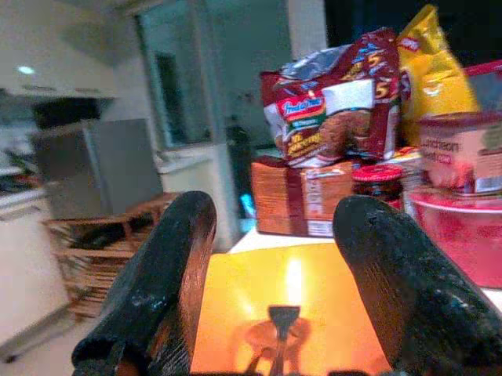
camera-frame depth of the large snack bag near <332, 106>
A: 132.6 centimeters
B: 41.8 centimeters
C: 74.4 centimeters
B

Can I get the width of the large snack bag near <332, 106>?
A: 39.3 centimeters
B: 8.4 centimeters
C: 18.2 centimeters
C

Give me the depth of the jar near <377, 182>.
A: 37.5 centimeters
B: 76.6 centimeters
A

